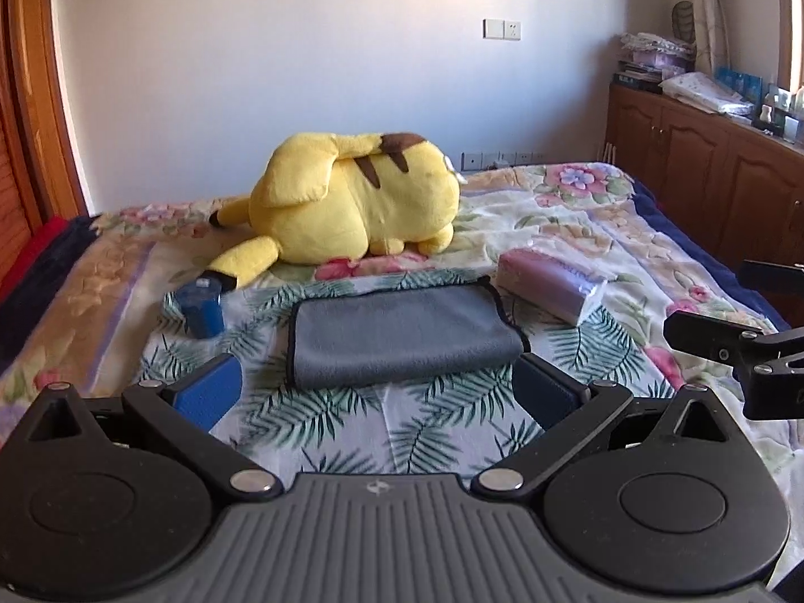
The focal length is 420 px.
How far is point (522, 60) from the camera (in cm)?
156.8
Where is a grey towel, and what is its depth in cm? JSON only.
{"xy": [404, 332], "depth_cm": 53.1}
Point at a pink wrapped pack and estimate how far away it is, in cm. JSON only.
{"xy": [551, 284], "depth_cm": 54.9}
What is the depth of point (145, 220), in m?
0.858
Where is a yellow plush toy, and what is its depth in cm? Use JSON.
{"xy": [359, 202], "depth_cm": 71.8}
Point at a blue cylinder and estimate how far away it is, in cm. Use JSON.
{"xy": [204, 309], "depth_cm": 50.7}
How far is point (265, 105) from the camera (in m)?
1.553
